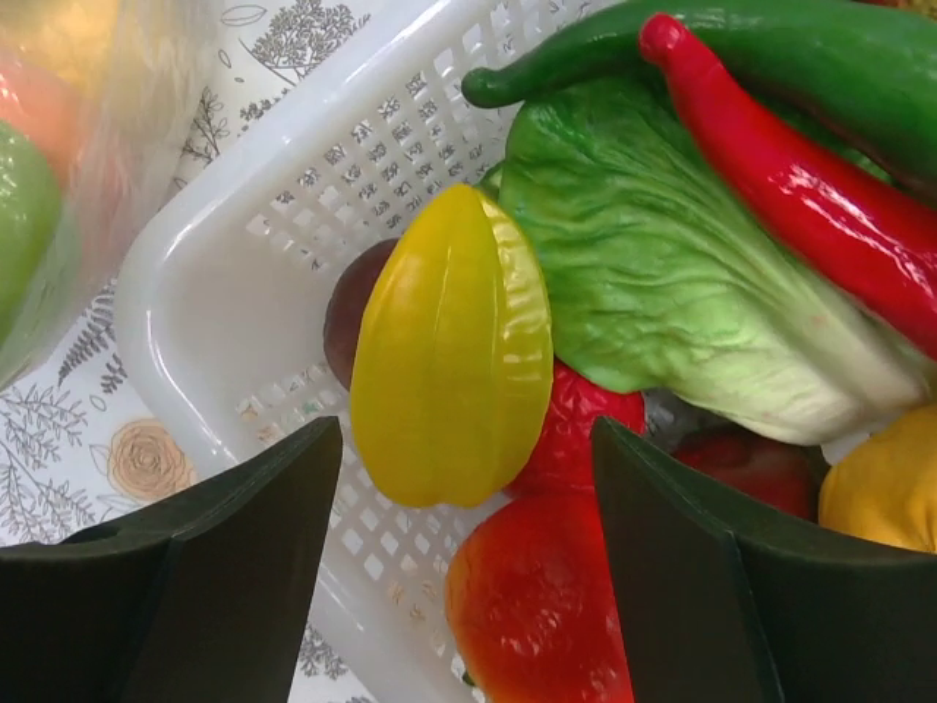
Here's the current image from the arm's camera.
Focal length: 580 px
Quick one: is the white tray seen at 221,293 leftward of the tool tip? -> yes
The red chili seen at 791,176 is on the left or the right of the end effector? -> right
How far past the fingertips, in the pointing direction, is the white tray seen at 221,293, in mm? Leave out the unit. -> 43
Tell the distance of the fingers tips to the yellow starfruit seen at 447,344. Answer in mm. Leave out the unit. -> 24
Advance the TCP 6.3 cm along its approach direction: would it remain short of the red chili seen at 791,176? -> no
